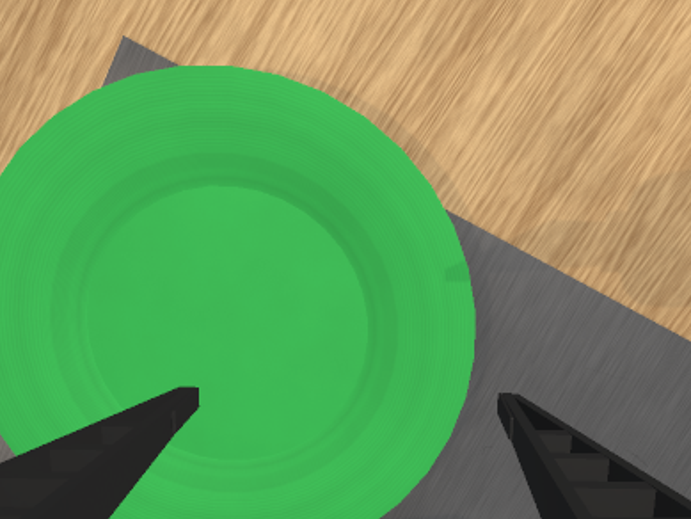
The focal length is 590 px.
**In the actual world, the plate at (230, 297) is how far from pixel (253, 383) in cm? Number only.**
3.9

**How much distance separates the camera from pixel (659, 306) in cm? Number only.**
24.9

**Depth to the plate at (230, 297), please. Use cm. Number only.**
26.1

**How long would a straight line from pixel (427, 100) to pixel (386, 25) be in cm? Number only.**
3.4

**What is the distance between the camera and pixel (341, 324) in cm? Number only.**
25.7

